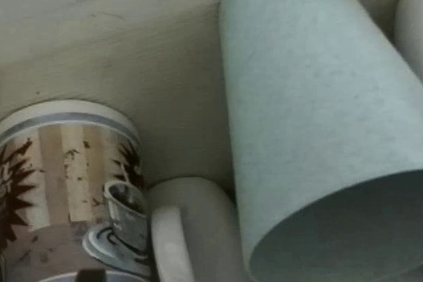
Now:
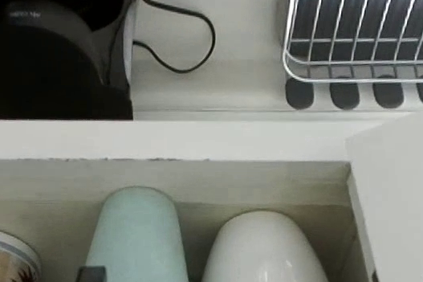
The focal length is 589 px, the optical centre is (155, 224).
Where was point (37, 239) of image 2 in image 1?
[131, 98]
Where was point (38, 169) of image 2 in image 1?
out of view
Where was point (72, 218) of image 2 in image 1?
[178, 43]
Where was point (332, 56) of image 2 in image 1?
out of view
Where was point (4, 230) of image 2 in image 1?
[81, 97]
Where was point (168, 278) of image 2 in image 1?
[384, 64]
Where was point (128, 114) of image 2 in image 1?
out of view
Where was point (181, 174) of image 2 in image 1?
out of view
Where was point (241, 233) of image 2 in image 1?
out of view
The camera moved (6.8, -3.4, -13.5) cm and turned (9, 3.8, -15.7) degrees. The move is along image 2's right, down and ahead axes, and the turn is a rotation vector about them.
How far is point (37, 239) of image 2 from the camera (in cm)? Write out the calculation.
Match in image 1: (131, 98)
Lens distortion: small
Corrected for the turn = (131, 98) rotated by (-9, -3.8, 15.7) degrees = (115, 184)
Parallax in x = 115 - 37 = 78 px
Pixels from centre = 115 - 155 = -40 px
Depth = (focal length * move right - pixels from centre * move ahead) / parallax = (589 * 6.8 - (-40) * (-13.5)) / 78 = (4005.2 - 540) / 78 = 3465.2 / 78 = 44.4 cm
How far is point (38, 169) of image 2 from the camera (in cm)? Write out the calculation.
Match in image 1: out of view, so can't triangulate
Depth by eye: about 39.5 cm
